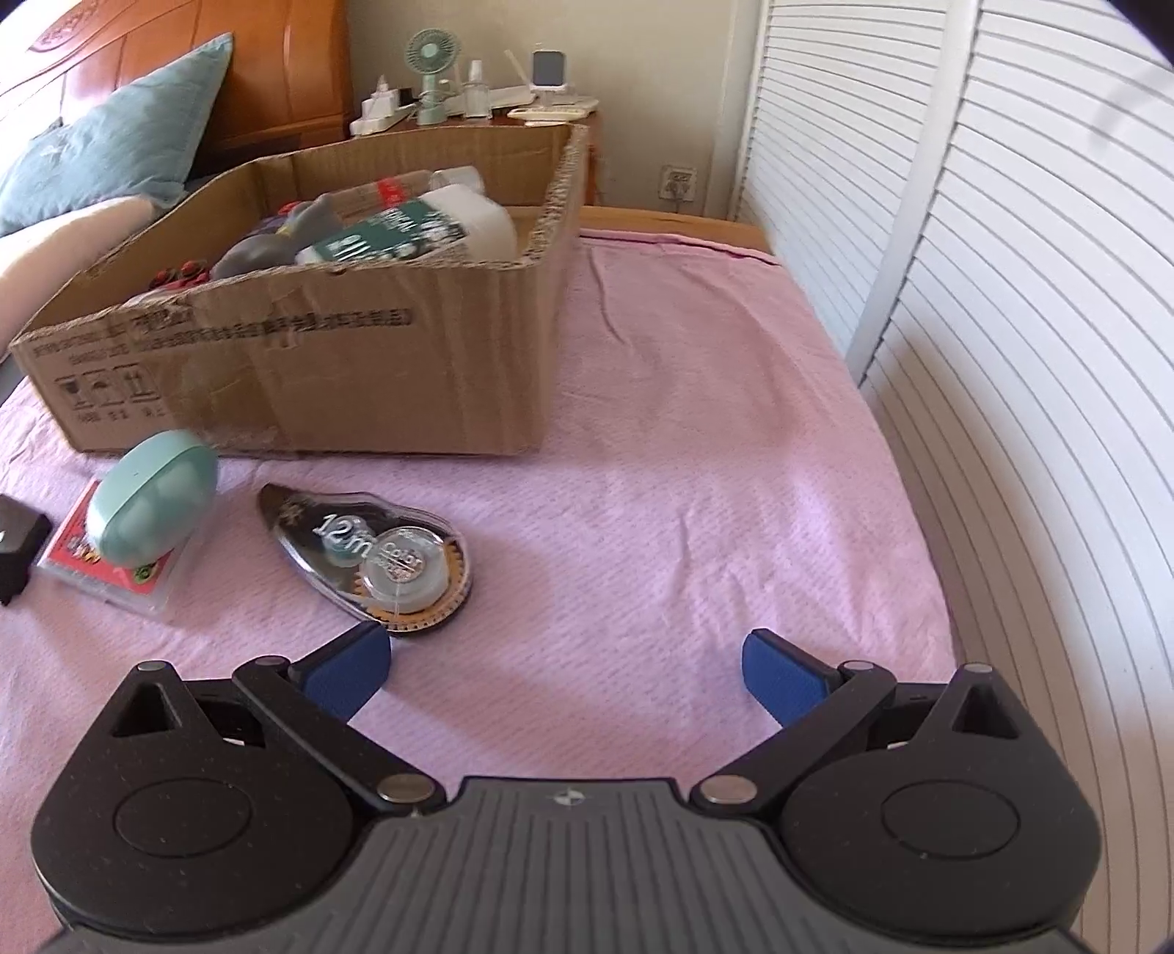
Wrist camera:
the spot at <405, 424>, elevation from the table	0.9in
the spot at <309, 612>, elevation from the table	0.0in
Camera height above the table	5.6in
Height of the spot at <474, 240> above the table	2.3in
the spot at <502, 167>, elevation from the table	1.8in
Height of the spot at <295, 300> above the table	2.9in
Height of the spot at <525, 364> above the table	1.8in
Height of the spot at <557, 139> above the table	2.6in
